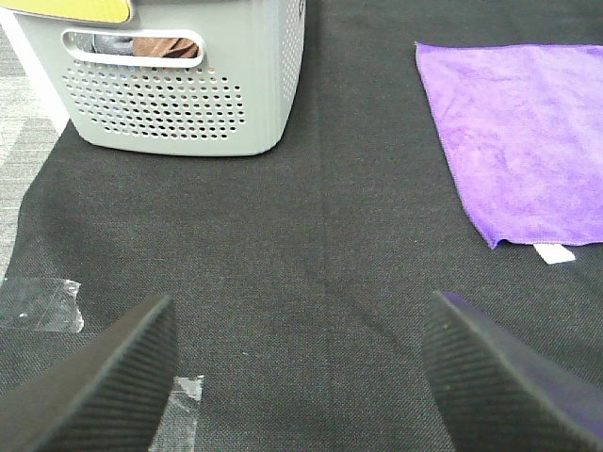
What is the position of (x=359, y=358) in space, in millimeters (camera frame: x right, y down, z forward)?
(47, 121, 368)

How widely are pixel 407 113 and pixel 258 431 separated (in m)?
0.387

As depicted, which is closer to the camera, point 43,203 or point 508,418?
point 508,418

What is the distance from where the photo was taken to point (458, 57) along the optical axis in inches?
24.70

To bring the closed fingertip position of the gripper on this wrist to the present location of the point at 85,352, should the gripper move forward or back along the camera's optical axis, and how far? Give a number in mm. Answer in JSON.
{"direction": "back", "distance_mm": 33}

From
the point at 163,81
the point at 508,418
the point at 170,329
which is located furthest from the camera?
the point at 163,81

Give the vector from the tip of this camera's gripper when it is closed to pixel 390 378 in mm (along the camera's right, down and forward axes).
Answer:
(70, 101, 237)

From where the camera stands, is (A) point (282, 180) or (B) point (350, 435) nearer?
(B) point (350, 435)

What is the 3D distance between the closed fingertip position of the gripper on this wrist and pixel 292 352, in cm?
26.4

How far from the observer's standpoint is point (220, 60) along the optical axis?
402 millimetres

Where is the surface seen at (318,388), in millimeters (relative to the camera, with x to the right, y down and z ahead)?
(14, 138, 353)

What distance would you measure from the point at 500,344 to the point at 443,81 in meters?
0.558

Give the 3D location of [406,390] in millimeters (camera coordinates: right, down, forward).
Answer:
(80, 139, 352)

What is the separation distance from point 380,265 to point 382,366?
93 millimetres

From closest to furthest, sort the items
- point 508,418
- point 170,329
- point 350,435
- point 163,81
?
1. point 508,418
2. point 170,329
3. point 350,435
4. point 163,81

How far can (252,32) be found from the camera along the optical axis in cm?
38.2

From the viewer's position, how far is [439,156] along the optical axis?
51.2 centimetres

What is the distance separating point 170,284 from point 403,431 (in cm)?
22.3

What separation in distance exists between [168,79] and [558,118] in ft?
1.436

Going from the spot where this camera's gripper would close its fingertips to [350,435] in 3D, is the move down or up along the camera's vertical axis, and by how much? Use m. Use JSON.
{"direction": "down", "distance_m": 0.131}

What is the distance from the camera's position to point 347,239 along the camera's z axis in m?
0.441

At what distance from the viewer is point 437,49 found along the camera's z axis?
64.0 centimetres

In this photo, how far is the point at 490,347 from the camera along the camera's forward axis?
89mm

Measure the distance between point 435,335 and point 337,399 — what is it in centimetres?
26.2

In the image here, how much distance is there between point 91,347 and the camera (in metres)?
0.089

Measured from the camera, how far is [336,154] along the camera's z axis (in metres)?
0.515
